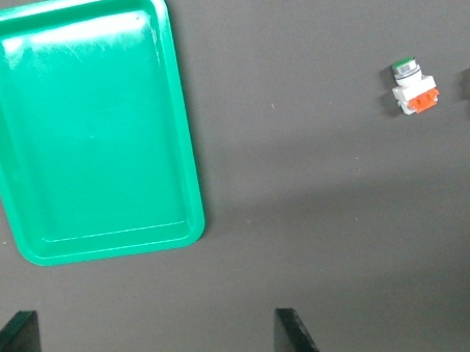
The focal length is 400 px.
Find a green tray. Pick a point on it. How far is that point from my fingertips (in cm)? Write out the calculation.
Where the fingertips would meet: pixel (158, 336), depth ≈ 16.4 cm
Green tray: pixel (71, 78), depth ≈ 51.6 cm
Forward = object depth − fingertip depth = 51.6 − 16.4 = 35.2 cm
Right of the fingertips ≈ -13.5 cm
Down from the fingertips ≈ -19.8 cm
Distance = √(forward² + right² + down²) = √(35.2² + (-13.5)² + (-19.8)²) = 42.6 cm
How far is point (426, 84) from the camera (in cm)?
46.9
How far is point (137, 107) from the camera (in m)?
0.522
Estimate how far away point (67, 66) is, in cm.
51.2
